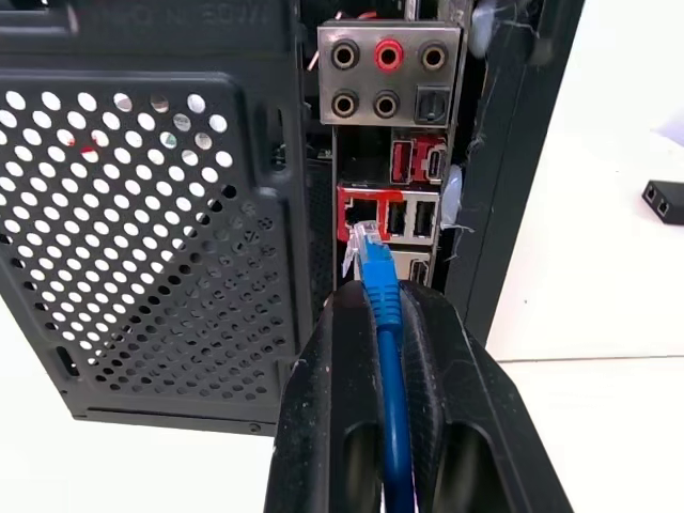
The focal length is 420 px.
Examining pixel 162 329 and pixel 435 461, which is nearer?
pixel 435 461

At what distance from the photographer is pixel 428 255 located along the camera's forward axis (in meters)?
0.14

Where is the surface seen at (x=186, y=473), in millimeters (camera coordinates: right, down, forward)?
(-69, 101, 193)

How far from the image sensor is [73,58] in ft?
0.37

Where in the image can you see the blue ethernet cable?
(384, 321)

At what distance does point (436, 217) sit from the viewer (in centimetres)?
13.7

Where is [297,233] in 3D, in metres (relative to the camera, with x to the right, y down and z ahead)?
(-0.013, -0.007, 0.140)

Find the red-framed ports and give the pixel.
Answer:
(369, 208)

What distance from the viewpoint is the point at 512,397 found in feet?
0.20

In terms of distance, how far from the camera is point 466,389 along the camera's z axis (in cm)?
6.2

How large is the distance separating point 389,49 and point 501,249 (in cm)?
7.4

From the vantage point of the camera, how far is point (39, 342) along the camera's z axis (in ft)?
0.59

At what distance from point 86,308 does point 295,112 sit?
118mm

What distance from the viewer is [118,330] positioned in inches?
6.79

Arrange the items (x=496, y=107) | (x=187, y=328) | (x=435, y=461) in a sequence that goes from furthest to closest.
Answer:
(x=187, y=328) → (x=496, y=107) → (x=435, y=461)

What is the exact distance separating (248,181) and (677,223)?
0.36 meters

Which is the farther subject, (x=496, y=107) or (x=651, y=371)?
(x=651, y=371)

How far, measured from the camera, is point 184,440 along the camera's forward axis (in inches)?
8.08

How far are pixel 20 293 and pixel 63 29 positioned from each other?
0.11 meters
